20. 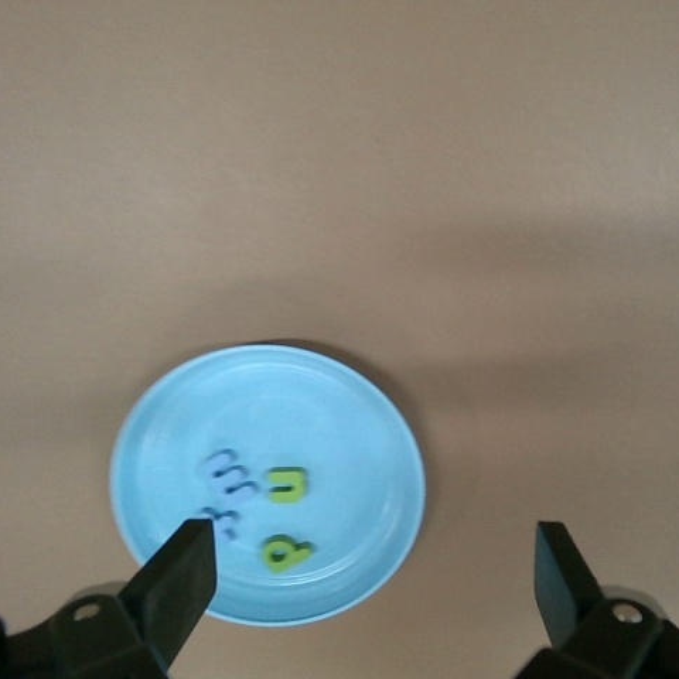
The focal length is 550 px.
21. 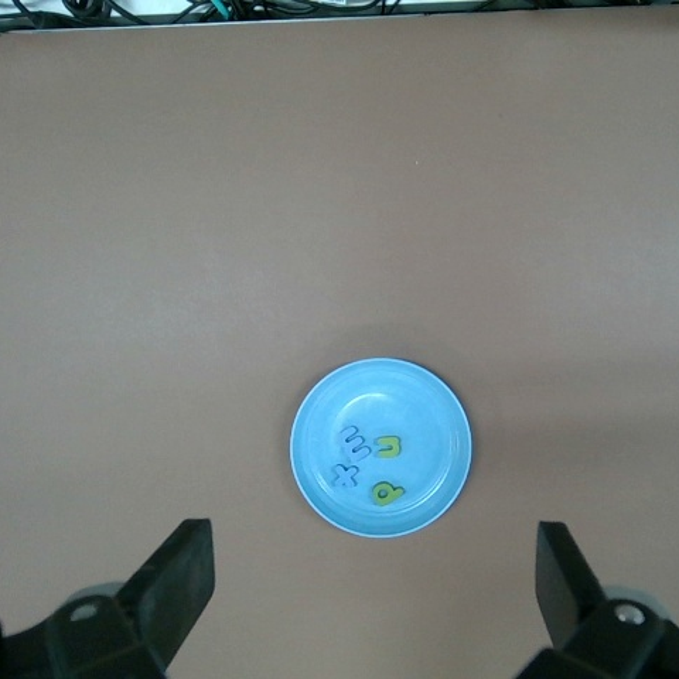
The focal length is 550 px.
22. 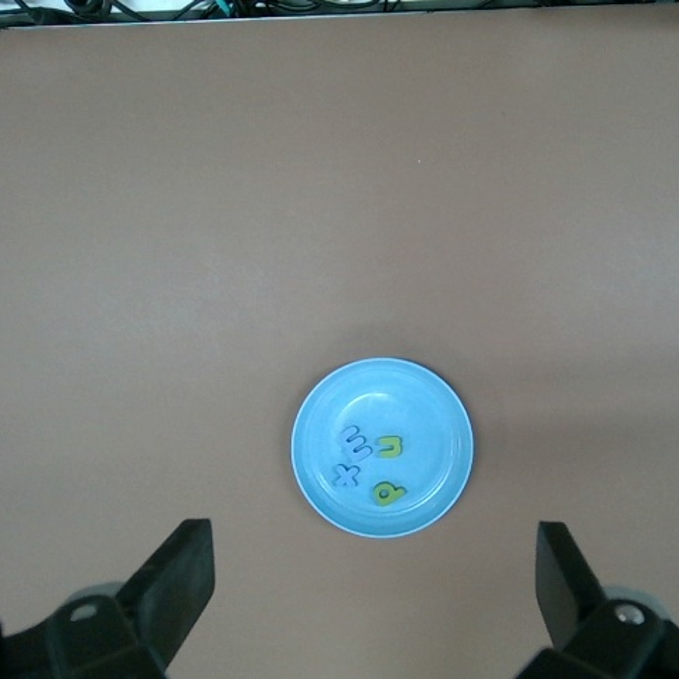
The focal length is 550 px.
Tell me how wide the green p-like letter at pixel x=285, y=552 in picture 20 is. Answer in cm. 2.9
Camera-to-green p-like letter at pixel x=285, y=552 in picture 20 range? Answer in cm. 38.8
